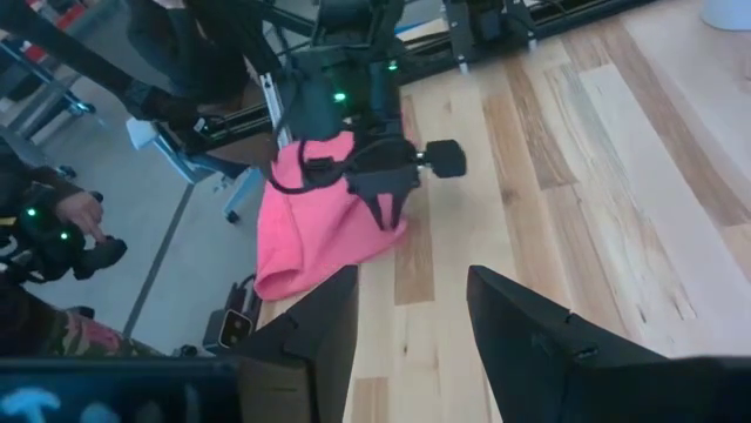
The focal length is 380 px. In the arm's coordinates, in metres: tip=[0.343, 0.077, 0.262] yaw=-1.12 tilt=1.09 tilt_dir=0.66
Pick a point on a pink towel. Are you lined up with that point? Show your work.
Pink towel: at (317, 223)
Going straight down, the gripper lands: below the picture
Gap right in the picture ≈ -0.205 m
Gap up in the picture ≈ 0.272 m
Picture right, in the arm's axes = (cos(yaw), sin(yaw)) = (cos(-1.12), sin(-1.12)) = (0.436, -0.900)
Picture up, in the arm's axes = (-sin(yaw), cos(yaw)) = (0.900, 0.436)
Move = gap right * picture right + gap up * picture up = -0.205 * (0.436, -0.900) + 0.272 * (0.900, 0.436) = (0.155, 0.303) m
Target = tip + move = (0.343, 0.077) + (0.155, 0.303) = (0.498, 0.380) m
Length of the move = sqrt(0.155^2 + 0.303^2) = 0.340 m
Lined up (within 0.02 m)? 0.340 >= 0.02, so no
